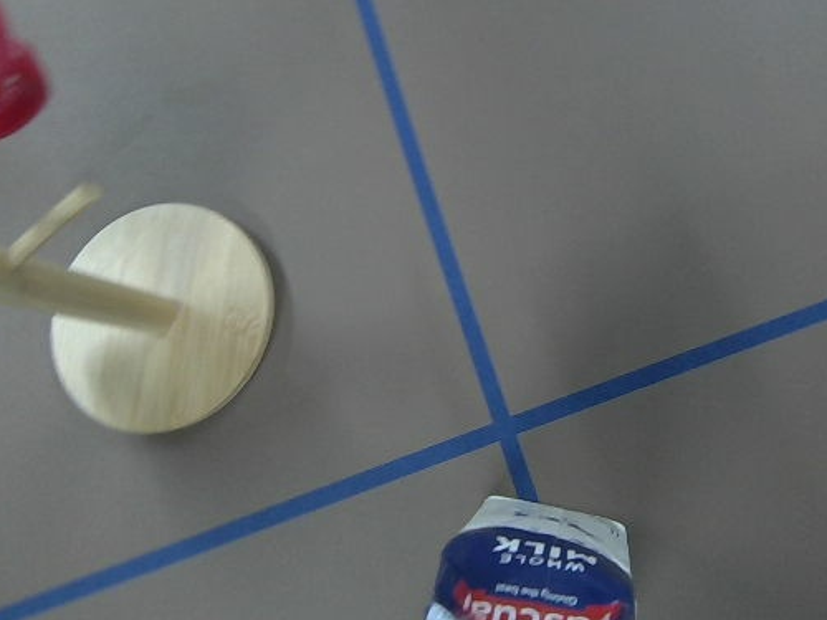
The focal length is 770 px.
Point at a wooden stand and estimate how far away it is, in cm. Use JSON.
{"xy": [162, 306], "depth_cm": 42.0}
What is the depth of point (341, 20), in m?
0.477
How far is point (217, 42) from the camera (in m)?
0.482
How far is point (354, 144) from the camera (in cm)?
45.9
